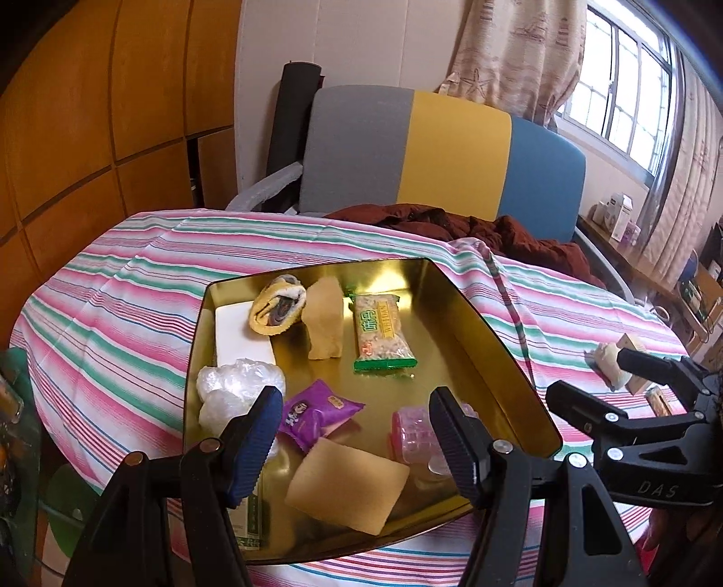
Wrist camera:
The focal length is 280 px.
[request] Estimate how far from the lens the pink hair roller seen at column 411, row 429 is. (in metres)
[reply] The camera sees the pink hair roller seen at column 411, row 429 at a depth of 0.186 metres.
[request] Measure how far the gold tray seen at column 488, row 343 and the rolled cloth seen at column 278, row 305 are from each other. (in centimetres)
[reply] The gold tray seen at column 488, row 343 and the rolled cloth seen at column 278, row 305 are 21.1 centimetres apart.
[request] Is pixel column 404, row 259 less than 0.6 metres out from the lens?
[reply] yes
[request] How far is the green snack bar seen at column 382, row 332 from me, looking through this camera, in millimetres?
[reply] From where the picture was taken, the green snack bar seen at column 382, row 332 is about 284 millimetres away.
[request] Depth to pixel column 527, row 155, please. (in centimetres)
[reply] The range from the camera to pixel column 527, row 155 is 76.2 centimetres.
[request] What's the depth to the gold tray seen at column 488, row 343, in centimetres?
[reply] The gold tray seen at column 488, row 343 has a depth from the camera of 25.6 centimetres.
